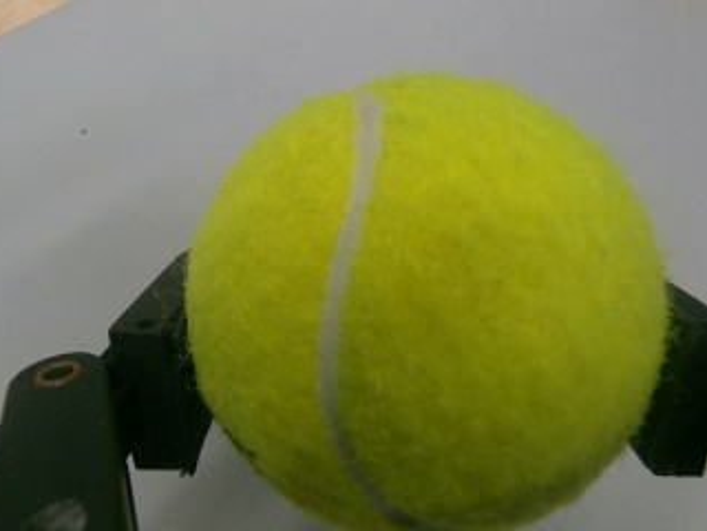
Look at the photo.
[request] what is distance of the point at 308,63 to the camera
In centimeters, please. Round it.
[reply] About 18cm
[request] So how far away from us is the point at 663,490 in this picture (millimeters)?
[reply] About 134mm
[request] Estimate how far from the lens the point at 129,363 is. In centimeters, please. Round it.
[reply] About 7cm
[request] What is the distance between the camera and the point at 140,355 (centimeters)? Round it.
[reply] About 7cm
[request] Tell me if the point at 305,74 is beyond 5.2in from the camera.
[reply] Yes
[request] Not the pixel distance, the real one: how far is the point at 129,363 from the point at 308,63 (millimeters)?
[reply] About 142mm
